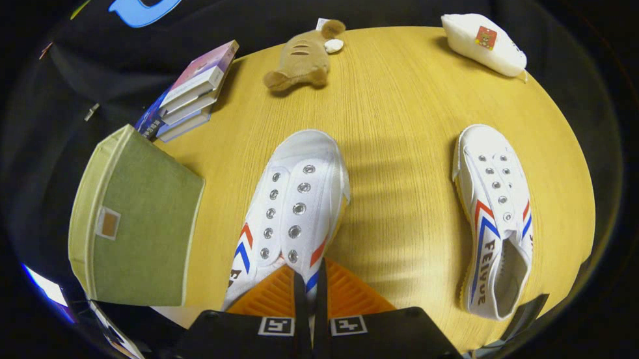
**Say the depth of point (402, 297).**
about 17.9 centimeters

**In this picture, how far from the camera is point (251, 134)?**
about 35.4 centimeters

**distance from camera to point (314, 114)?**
about 33.1 centimeters

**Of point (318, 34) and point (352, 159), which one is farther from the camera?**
point (318, 34)

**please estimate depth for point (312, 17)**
about 46.9 centimeters

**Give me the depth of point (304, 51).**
about 33.3 centimeters

